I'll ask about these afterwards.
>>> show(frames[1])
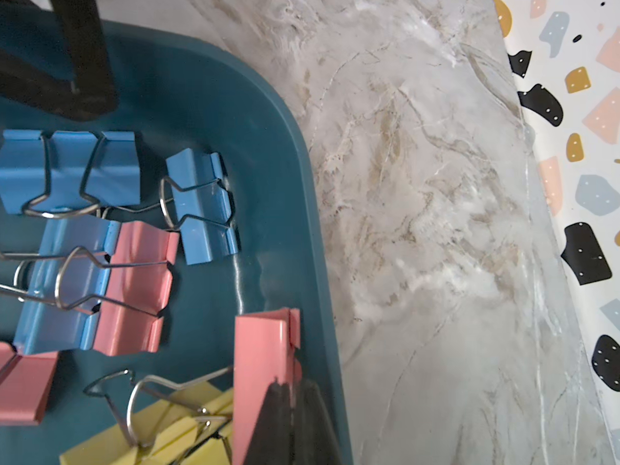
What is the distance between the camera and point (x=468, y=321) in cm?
I'd say 27.1 centimeters.
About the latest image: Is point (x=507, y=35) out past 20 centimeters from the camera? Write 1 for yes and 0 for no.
1
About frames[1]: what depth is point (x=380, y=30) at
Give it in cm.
Roughly 26.9 centimeters from the viewpoint.
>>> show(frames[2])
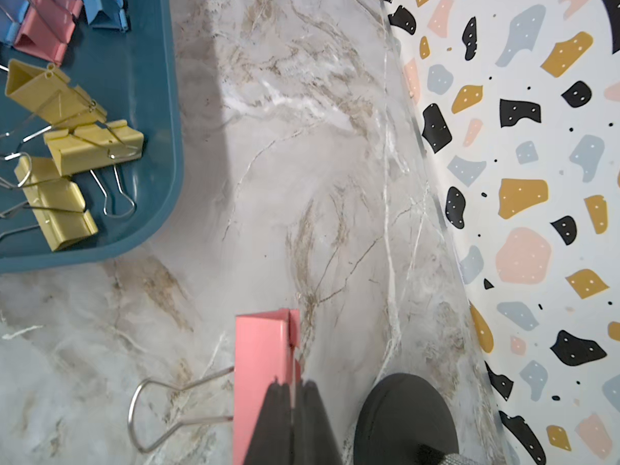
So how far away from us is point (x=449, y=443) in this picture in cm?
Depth: 32.5 centimeters.
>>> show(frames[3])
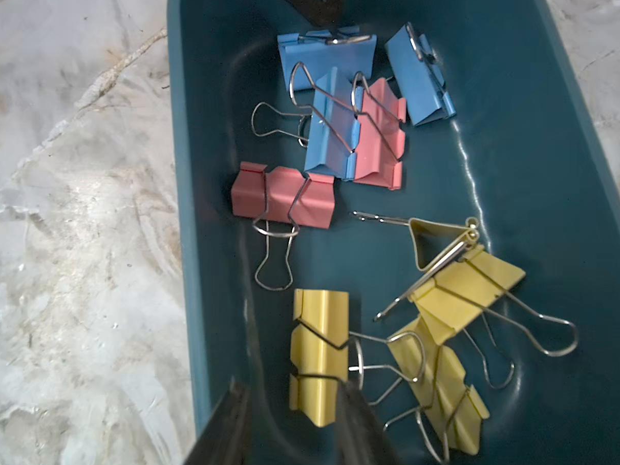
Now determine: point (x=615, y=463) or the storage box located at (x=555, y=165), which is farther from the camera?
It's the storage box located at (x=555, y=165).
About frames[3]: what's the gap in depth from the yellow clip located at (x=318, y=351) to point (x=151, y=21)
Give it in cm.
By about 3.3 centimeters.
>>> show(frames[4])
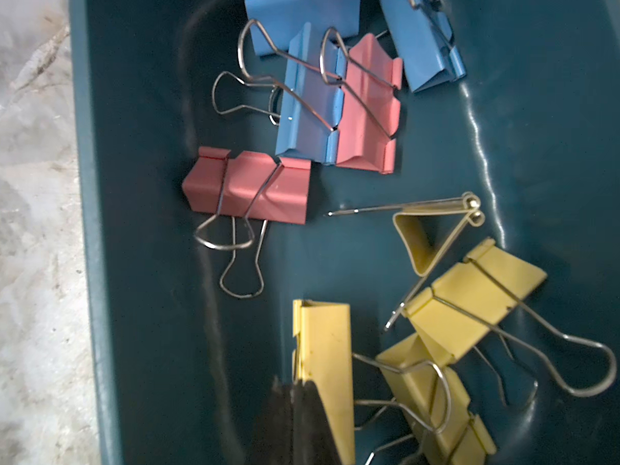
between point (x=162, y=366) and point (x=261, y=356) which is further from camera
Point (x=261, y=356) is further away.
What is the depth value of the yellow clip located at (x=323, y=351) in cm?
Depth: 12.2 centimeters.
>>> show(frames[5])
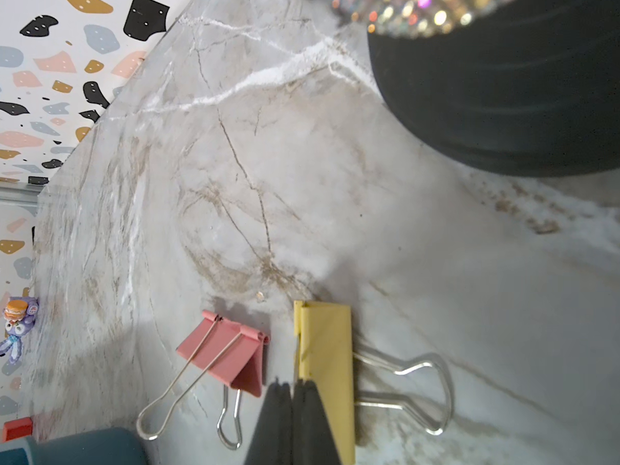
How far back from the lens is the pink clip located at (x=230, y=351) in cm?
16.6 centimeters from the camera.
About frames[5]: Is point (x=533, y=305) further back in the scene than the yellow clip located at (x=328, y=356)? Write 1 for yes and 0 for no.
0
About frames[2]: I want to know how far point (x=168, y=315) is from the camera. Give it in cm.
Close to 23.4 centimeters.
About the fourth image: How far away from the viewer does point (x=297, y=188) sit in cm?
13.9 centimeters or so.
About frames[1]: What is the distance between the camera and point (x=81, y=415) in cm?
14.6 centimeters, roughly.
